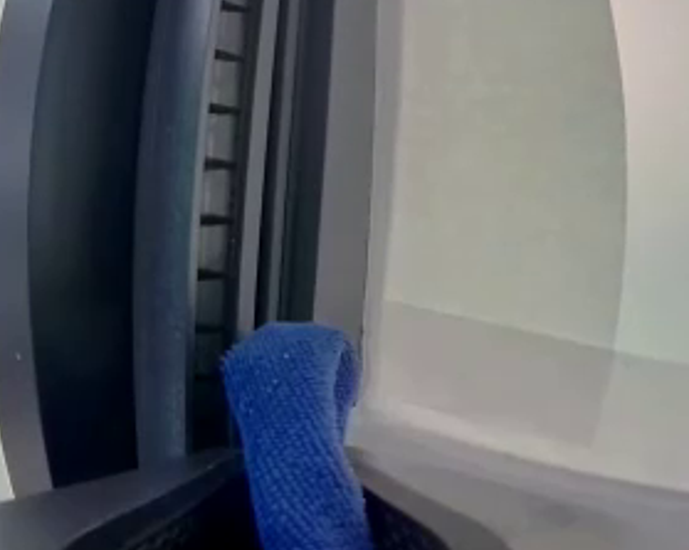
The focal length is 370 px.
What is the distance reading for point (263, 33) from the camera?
0.294ft

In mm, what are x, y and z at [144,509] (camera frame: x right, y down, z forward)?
(-40, 49, 62)

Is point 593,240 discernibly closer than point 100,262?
No

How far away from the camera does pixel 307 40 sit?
0.099 meters

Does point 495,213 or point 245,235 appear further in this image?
point 495,213

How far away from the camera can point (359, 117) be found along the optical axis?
11.8cm

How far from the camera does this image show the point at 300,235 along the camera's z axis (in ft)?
0.351

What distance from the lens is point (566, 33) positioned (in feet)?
0.367

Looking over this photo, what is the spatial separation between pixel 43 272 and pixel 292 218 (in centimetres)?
7.1

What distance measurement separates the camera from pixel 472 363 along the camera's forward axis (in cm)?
13.8

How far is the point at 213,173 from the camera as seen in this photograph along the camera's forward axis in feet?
0.290

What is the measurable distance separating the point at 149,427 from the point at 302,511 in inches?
2.37

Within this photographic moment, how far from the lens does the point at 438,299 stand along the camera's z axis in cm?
14.2

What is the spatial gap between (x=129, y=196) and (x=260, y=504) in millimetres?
87

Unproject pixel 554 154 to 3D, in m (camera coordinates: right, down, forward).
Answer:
(0.073, -0.041, 0.120)

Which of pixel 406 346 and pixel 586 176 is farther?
pixel 406 346

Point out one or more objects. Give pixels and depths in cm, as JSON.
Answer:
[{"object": "cloth", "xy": [297, 492], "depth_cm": 6.9}, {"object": "post", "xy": [211, 94], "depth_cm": 8.4}]

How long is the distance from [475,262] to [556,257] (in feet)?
0.094
